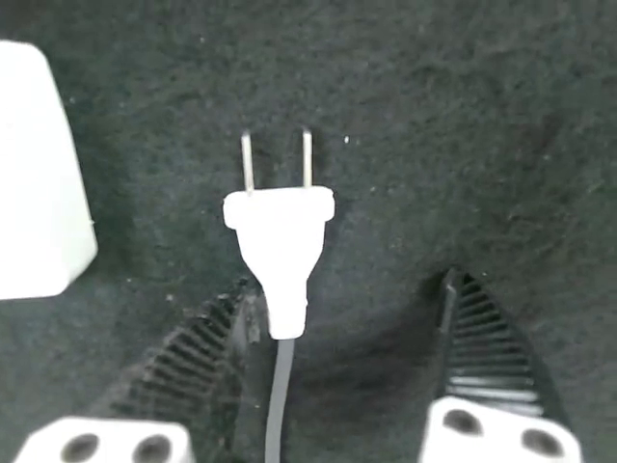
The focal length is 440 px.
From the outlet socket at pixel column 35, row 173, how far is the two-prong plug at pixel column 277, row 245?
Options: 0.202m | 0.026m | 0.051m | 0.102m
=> 0.051m
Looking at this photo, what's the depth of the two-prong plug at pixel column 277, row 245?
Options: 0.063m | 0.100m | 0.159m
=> 0.100m
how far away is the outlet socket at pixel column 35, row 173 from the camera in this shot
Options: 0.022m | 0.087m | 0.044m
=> 0.087m
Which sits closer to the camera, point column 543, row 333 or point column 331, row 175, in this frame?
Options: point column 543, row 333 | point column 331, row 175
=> point column 331, row 175
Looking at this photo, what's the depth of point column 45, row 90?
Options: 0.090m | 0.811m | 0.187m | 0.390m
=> 0.090m
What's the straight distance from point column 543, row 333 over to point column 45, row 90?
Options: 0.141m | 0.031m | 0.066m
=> 0.141m
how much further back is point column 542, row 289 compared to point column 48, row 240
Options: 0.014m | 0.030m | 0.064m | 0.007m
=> 0.030m
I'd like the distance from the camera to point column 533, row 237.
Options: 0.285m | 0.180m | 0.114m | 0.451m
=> 0.114m
